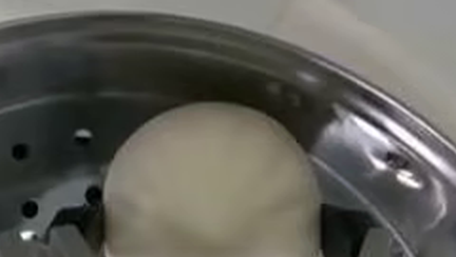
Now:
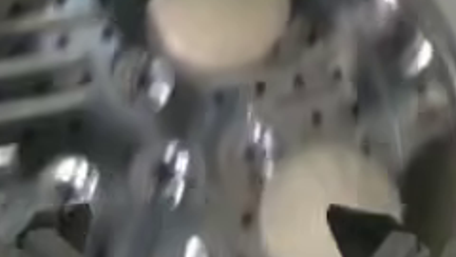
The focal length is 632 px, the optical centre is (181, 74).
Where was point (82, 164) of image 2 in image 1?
out of view
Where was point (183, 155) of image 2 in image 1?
out of view
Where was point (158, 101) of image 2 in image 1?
out of view
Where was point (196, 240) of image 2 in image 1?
out of view
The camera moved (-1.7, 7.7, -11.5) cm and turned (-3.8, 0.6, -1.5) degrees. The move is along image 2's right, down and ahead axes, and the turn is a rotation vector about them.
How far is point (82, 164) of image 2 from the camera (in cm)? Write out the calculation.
Match in image 1: out of view, so can't triangulate
Depth by eye ≈ 33.4 cm
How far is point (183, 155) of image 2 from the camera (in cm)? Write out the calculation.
Match in image 1: out of view, so can't triangulate
Depth by eye ≈ 34.3 cm
